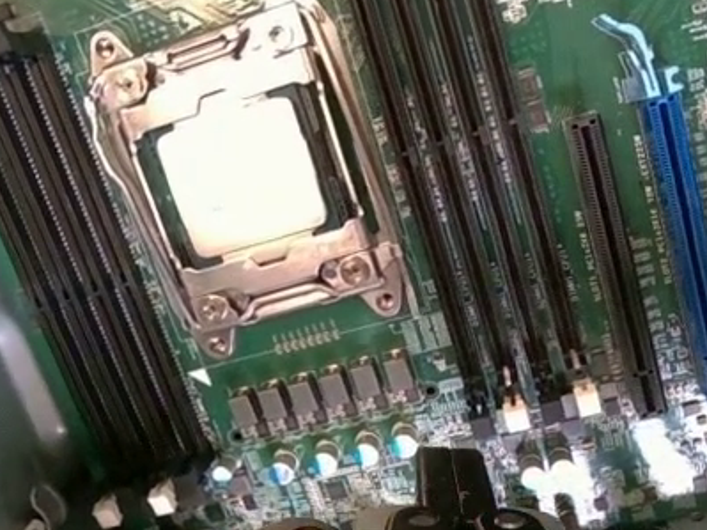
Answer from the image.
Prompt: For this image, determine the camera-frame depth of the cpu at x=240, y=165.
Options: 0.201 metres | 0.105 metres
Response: 0.201 metres

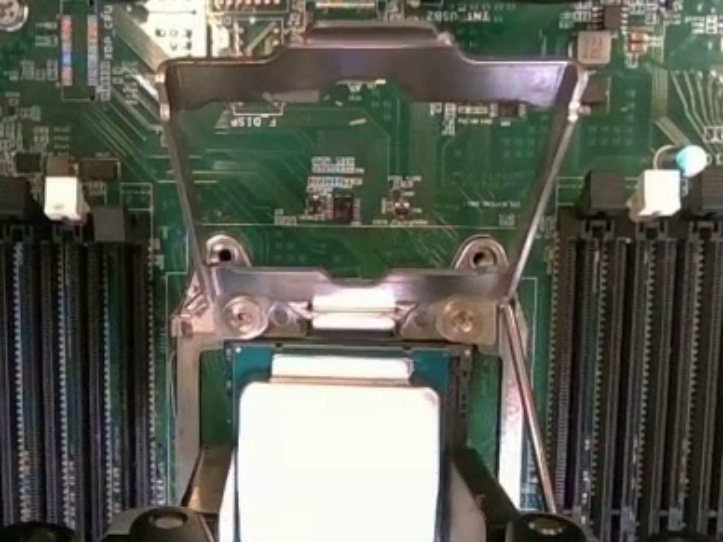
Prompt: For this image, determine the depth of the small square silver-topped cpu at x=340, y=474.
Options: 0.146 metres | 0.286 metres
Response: 0.146 metres

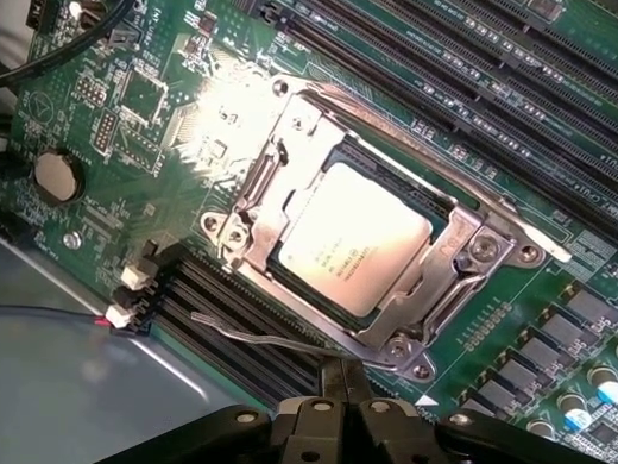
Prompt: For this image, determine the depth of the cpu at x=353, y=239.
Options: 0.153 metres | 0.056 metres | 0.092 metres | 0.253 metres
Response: 0.153 metres

